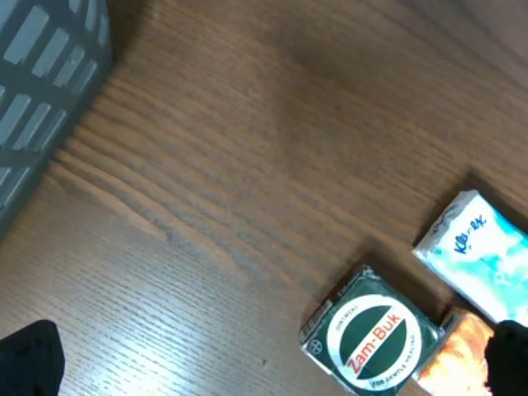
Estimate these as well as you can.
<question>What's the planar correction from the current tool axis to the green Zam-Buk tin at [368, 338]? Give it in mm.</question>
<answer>58 millimetres right, then 120 millimetres down</answer>
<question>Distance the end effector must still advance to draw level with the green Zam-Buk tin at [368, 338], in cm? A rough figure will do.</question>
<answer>13 centimetres</answer>
